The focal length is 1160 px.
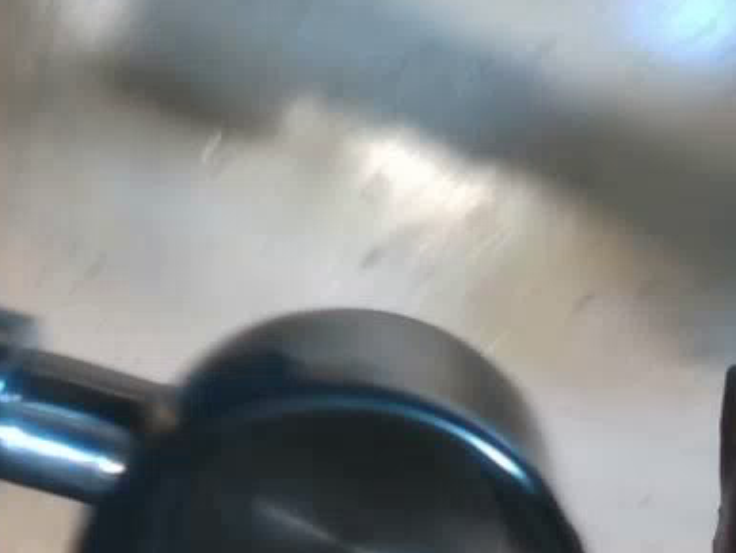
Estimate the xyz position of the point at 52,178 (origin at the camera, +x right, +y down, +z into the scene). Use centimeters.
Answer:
(-7.8, -2.4, 28.7)

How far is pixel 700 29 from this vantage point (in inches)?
8.84

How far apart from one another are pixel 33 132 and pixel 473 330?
120 mm

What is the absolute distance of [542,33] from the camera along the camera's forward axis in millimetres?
235

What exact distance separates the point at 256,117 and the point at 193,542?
149mm

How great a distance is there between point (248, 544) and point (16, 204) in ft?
0.610

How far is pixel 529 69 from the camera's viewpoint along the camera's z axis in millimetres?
238

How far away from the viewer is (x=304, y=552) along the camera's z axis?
0.131m

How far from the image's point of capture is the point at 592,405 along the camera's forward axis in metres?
0.252

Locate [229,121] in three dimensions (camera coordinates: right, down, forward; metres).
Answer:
(-0.032, -0.036, 0.266)

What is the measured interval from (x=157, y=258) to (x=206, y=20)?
5.9cm

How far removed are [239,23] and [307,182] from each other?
3.8 cm

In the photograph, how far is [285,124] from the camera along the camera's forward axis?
0.855 feet

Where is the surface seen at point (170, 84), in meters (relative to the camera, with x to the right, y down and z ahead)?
(-0.046, -0.045, 0.268)

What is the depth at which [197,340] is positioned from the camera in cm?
28.4

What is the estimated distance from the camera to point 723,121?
22.7 centimetres

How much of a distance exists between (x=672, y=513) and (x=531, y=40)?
4.09 inches

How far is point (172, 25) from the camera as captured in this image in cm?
26.4
